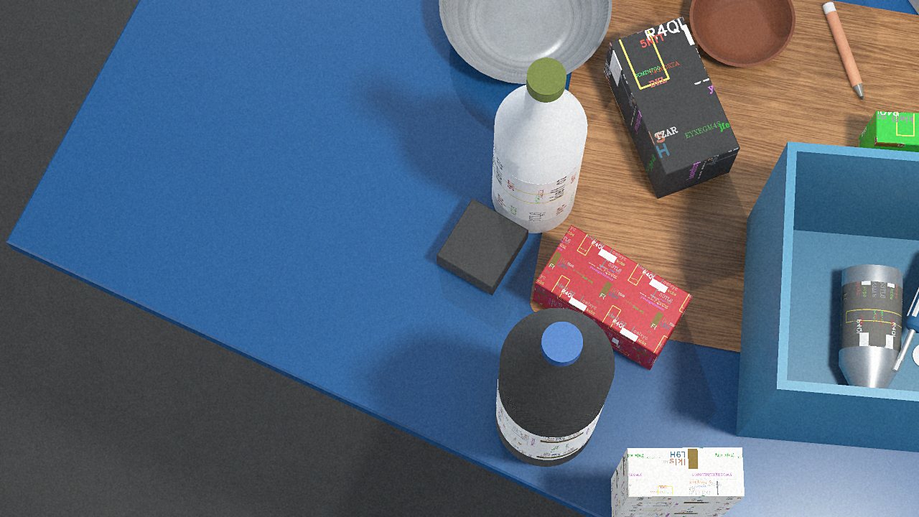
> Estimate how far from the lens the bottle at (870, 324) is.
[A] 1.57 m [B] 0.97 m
[A] 1.57 m
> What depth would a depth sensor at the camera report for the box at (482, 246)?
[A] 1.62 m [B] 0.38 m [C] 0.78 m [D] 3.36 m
[A] 1.62 m
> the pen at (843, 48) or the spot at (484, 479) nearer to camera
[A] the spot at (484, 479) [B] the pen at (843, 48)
[B] the pen at (843, 48)
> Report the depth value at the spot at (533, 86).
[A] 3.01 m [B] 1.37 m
[B] 1.37 m
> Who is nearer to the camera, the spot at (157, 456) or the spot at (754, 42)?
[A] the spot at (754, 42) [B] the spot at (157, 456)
[A] the spot at (754, 42)
